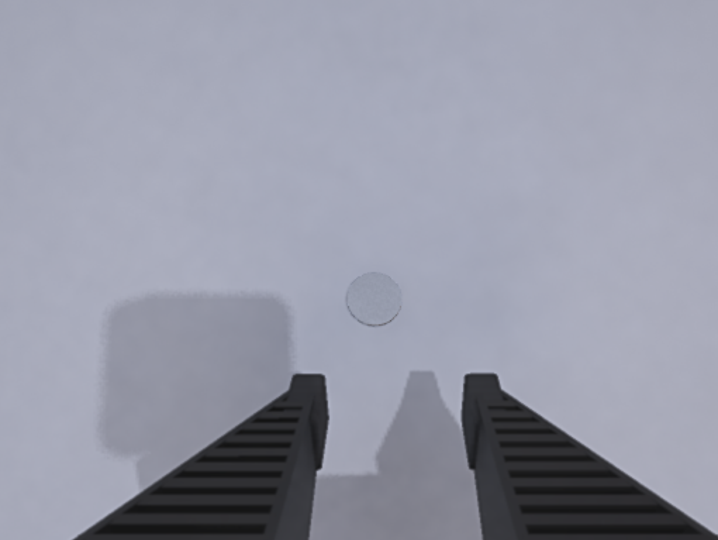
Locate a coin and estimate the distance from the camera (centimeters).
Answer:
[373, 299], 16.8 centimeters

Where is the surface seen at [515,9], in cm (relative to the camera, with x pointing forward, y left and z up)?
(21.4, -6.5, 10.7)

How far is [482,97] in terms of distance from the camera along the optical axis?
7.82 inches

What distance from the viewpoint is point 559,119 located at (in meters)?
0.20

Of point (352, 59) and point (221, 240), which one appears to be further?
point (352, 59)

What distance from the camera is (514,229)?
180 mm

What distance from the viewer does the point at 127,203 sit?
0.18 m

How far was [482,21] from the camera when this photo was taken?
0.21m

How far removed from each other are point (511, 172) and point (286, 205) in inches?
3.24

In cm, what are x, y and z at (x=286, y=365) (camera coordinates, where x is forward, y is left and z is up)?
(16.1, 2.2, -3.0)

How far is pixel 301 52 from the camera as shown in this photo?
20.2cm

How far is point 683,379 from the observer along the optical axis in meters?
0.16

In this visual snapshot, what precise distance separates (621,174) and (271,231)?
13.0cm

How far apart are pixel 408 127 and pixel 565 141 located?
0.06 meters

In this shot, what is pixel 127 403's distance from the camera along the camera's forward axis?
0.16m

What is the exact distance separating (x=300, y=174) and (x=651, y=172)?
131 millimetres
